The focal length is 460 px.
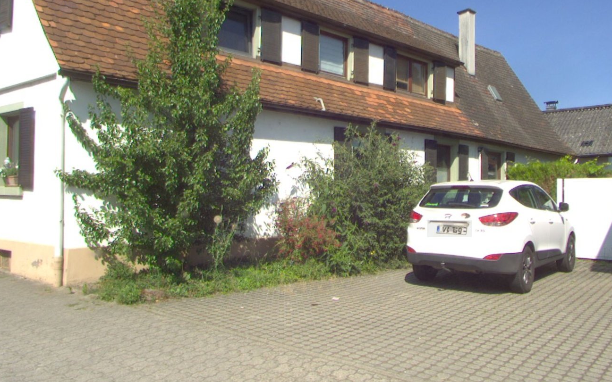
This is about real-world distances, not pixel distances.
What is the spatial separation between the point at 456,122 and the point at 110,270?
1021 cm

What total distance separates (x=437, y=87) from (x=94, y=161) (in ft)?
32.3

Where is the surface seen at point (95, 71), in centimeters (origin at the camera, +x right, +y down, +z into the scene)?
(-317, -174, 714)

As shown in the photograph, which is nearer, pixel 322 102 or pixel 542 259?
pixel 542 259

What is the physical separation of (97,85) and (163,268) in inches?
119

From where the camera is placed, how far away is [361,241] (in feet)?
28.9

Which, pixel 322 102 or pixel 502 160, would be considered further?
pixel 502 160

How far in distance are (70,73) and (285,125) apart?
406 cm

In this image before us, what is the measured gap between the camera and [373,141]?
9.19m

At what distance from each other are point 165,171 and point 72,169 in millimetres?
2062

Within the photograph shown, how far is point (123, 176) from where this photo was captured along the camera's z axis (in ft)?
24.3

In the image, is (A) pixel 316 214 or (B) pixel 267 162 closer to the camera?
(B) pixel 267 162

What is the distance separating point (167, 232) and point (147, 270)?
3.13 feet

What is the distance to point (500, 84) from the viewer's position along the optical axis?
18362 millimetres

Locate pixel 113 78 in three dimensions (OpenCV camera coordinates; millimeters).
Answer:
(-2996, -1695, 7362)

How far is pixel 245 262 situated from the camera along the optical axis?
8654 millimetres

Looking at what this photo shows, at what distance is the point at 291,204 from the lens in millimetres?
8415

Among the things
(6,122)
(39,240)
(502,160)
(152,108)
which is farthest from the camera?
(502,160)

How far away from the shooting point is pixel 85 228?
23.7ft

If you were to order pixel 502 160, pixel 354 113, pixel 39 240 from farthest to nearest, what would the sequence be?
pixel 502 160 → pixel 354 113 → pixel 39 240

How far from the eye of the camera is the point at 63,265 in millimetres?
7199

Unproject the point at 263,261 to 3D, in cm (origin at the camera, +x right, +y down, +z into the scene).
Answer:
(-78, 125, 865)

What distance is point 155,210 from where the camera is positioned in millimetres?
7334
